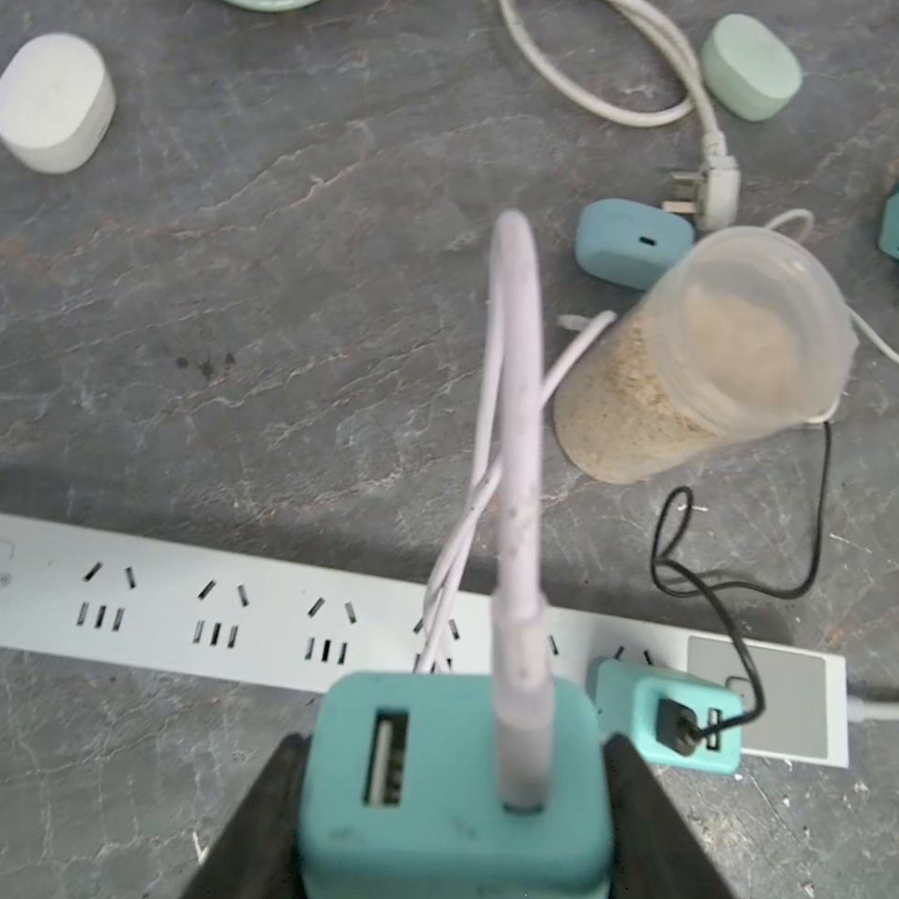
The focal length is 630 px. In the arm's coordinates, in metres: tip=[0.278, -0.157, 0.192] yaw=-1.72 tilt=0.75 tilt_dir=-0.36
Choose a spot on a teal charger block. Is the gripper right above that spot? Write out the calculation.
Teal charger block: pixel (434, 870)
Where the gripper would land: (453, 754)
Error right in the image ≈ -0.007 m
Error up in the image ≈ -0.005 m
Image right, in the arm's axes = (cos(yaw), sin(yaw)) = (cos(-1.72), sin(-1.72)) = (-0.149, -0.989)
Image up, in the arm's axes = (-sin(yaw), cos(yaw)) = (0.989, -0.149)
Move = error right × image right + error up × image up = -0.007 × (-0.149, -0.989) + (-0.005) × (0.989, -0.149) = (-0.004, 0.008) m
Goal = tip + move = (0.278, -0.157) + (-0.004, 0.008) = (0.274, -0.149) m
Distance to move = √((-0.004)² + 0.008²) = 0.009 m
Lined up (within 0.02 m)? 0.009 < 0.02, so yes
